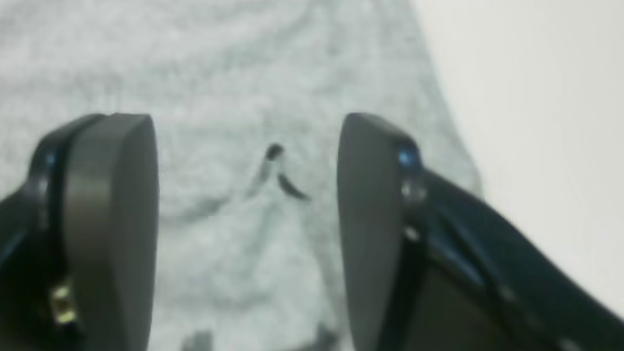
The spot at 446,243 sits 8.0 centimeters from the camera.
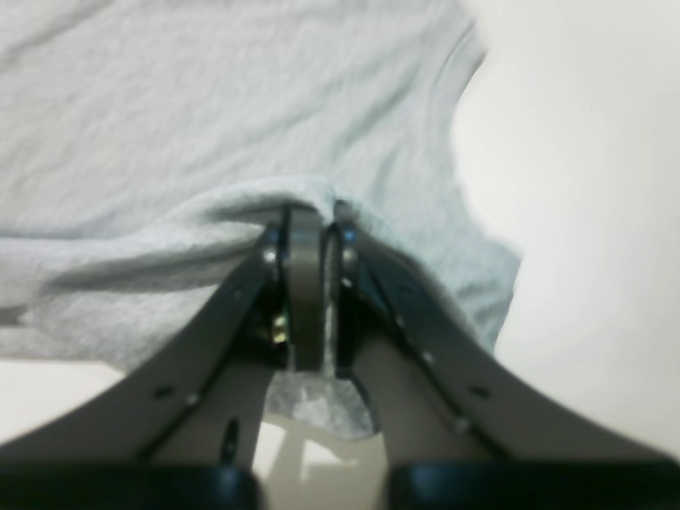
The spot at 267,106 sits 26.2 centimeters from the camera.
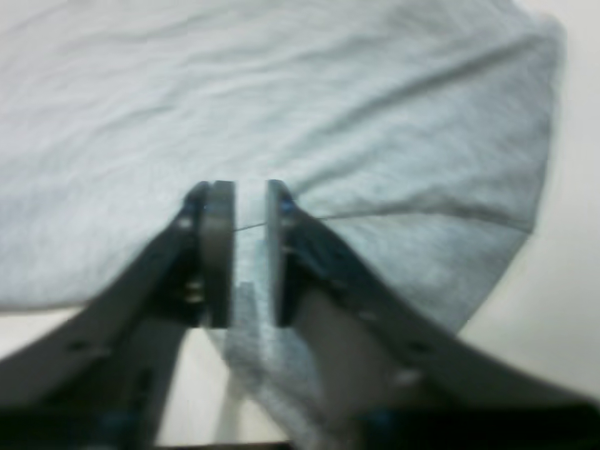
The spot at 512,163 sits 23.6 centimeters from the camera.
